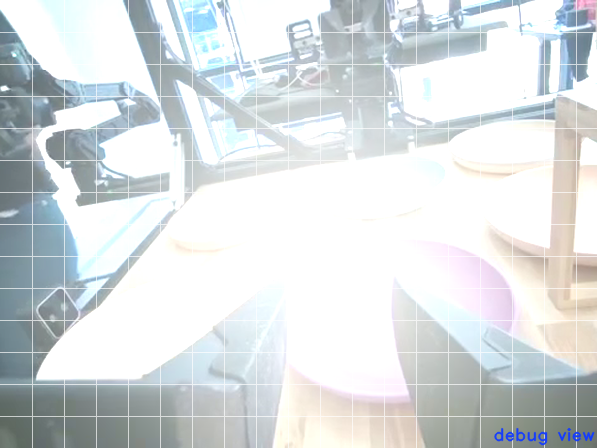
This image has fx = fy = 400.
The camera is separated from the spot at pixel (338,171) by 65 centimeters.
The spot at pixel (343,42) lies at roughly 53 centimeters from the camera.
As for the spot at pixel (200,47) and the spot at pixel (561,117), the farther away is the spot at pixel (200,47).
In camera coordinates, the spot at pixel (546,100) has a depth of 75 centimeters.
